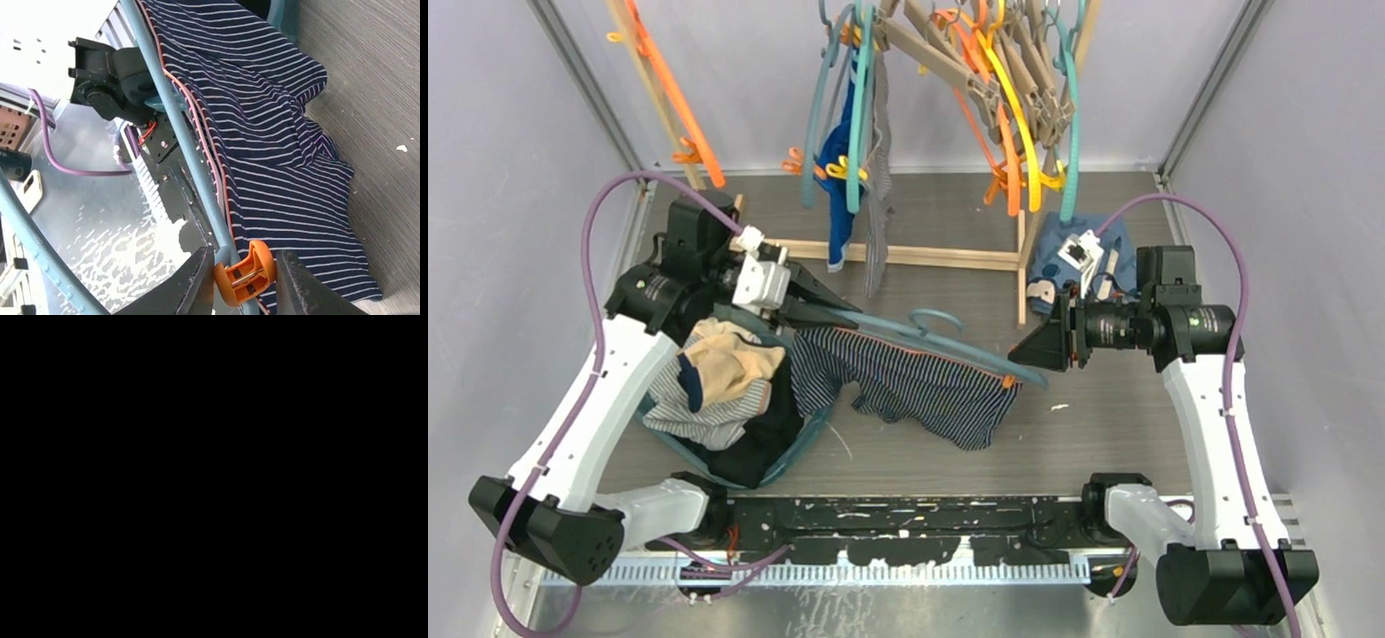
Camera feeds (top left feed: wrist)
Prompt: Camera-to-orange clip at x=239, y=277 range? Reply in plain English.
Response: Estimated at 14.5 cm.

